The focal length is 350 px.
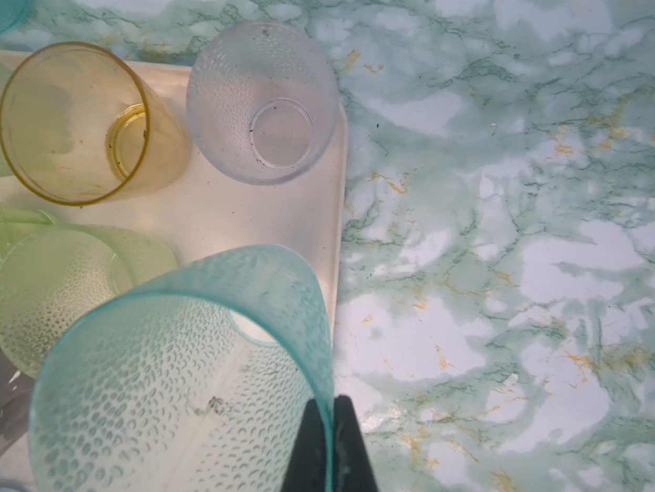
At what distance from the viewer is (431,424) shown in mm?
267

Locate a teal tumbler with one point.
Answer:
(172,389)

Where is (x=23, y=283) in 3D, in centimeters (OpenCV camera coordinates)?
(-15.0, 1.7, 17.4)

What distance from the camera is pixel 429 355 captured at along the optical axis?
26.2 cm

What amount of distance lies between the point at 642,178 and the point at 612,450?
18.5 centimetres

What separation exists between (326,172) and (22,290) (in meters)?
0.179

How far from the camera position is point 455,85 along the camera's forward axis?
244 mm

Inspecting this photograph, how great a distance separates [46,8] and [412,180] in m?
0.283

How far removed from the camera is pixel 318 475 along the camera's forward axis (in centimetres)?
7.0

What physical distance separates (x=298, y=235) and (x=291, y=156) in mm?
52

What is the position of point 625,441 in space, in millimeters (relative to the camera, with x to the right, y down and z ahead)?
(215, 131, 272)

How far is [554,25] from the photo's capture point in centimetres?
24.1

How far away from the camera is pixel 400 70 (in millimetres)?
242

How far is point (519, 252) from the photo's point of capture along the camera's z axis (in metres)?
0.256

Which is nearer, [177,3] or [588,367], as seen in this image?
[177,3]

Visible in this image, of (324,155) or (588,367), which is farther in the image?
(588,367)

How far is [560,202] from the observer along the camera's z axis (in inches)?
9.99

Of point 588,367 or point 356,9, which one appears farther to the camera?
point 588,367
